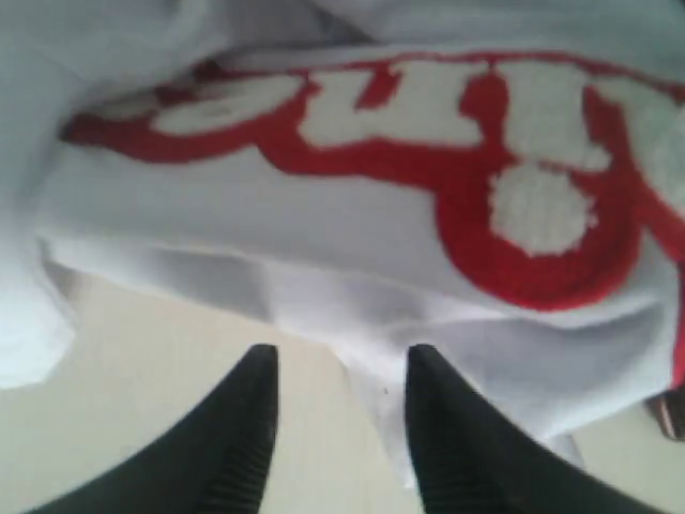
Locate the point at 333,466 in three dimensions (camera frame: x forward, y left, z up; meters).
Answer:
(0.183, 0.003, -0.079)

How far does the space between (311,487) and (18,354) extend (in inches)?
3.96

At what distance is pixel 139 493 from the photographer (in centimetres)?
6.4

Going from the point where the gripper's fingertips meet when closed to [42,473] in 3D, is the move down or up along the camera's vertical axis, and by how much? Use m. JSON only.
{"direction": "down", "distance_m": 0.038}

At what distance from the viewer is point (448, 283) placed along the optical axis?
0.323 ft

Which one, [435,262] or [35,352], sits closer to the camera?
[435,262]

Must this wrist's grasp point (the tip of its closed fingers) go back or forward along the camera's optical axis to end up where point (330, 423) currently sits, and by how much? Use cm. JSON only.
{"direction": "forward", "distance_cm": 6.4}

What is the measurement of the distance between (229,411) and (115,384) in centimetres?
9.6

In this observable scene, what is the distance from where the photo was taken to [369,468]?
0.615 feet

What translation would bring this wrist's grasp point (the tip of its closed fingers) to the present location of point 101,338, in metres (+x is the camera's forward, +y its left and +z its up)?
(0.044, 0.074, 0.000)

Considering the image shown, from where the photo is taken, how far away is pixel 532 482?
0.221 ft

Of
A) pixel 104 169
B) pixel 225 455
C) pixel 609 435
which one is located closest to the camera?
pixel 225 455

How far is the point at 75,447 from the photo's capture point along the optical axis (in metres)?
0.160

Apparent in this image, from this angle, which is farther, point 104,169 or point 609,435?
point 609,435

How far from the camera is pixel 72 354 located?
0.162 meters

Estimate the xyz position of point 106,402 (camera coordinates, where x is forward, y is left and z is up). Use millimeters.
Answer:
(163, 72, -51)

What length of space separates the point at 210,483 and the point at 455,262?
0.056 m

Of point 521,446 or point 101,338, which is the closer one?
point 521,446

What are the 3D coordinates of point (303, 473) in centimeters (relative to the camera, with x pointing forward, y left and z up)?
(17.9, 1.3, -8.0)

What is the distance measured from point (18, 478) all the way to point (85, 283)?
59 millimetres

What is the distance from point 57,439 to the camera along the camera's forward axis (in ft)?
0.521

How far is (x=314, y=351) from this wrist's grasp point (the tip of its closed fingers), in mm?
63

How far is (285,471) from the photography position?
0.177 meters

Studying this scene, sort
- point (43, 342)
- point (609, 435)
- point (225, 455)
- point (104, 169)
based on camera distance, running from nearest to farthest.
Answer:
point (225, 455), point (104, 169), point (43, 342), point (609, 435)

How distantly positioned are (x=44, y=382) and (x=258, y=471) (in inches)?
3.76

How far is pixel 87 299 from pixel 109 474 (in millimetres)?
107

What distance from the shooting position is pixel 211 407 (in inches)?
3.44
